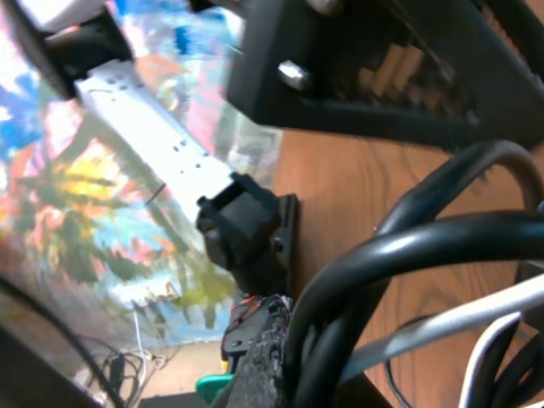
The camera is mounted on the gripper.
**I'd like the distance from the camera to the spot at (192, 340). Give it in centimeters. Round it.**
156cm

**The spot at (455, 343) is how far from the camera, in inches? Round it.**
14in

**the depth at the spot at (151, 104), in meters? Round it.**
0.40m

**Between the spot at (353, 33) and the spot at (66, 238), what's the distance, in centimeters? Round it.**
142cm

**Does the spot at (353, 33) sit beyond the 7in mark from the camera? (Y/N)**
N

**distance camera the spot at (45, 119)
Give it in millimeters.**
1045mm

